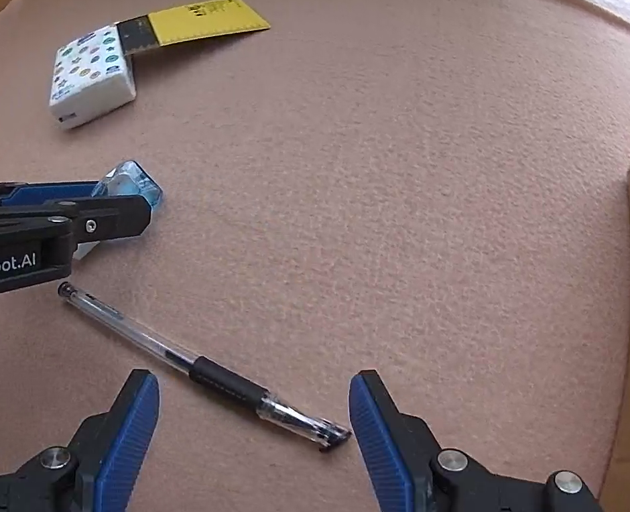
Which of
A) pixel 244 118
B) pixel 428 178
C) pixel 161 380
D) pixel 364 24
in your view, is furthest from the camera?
pixel 364 24

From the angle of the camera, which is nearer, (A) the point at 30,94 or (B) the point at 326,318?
(B) the point at 326,318

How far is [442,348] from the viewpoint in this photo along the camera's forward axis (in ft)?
0.51

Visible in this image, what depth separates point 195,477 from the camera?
139mm

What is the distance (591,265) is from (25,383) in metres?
0.28

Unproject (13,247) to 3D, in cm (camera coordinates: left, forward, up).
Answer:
(8.8, 9.8, 0.3)

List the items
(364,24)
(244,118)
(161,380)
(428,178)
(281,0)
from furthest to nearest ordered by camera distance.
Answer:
(281,0)
(364,24)
(244,118)
(428,178)
(161,380)

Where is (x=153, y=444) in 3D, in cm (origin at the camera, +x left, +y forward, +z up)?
(6.3, 14.5, -7.7)

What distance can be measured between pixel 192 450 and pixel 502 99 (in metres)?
0.23

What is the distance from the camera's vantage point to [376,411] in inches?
3.72

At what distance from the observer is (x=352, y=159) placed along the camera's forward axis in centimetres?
19.4

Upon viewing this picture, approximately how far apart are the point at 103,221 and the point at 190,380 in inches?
3.17

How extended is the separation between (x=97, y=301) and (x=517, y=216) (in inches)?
7.73

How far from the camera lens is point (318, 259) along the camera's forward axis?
17.4 cm

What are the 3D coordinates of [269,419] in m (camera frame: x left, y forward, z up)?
(0.016, 0.142, -0.060)

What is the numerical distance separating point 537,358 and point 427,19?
21.8 centimetres

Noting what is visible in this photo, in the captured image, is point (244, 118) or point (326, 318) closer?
point (326, 318)

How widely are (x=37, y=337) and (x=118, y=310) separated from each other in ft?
0.16

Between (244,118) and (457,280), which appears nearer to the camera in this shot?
(457,280)

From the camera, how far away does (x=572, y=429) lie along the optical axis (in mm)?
135

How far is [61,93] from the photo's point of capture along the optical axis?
0.20 meters

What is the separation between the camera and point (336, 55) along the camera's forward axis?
22.8 cm

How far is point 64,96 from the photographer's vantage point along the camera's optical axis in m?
0.20
